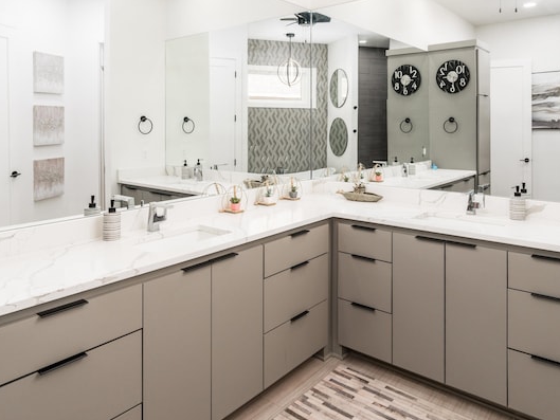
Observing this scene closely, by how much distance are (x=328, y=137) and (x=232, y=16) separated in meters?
1.06

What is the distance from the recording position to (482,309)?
2.12 metres

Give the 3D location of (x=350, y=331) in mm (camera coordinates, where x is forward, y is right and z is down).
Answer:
(2643, 411, 704)

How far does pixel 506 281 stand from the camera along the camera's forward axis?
2.03 m

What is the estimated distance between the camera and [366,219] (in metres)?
2.48

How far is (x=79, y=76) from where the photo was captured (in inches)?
74.9

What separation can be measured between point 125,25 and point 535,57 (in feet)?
6.71

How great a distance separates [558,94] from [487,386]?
149 centimetres

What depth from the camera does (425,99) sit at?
9.33 ft

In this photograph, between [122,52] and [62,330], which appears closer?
[62,330]

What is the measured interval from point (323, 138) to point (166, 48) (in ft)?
4.44

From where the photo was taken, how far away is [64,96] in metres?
1.85

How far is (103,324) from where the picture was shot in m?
1.52

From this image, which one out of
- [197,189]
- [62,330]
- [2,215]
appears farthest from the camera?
[197,189]

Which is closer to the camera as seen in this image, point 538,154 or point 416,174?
point 538,154

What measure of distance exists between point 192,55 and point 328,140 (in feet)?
3.92

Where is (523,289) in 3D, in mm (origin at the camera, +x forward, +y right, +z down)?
(1982, 1068, 348)

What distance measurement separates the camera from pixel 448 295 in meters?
2.23

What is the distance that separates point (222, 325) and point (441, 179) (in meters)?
1.62

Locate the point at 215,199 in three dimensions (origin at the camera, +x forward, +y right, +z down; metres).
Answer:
(2.70, -0.38, -0.06)

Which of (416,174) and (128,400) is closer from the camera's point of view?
(128,400)

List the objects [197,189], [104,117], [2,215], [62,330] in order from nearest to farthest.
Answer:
[62,330] < [2,215] < [104,117] < [197,189]

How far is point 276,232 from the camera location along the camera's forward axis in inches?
88.1
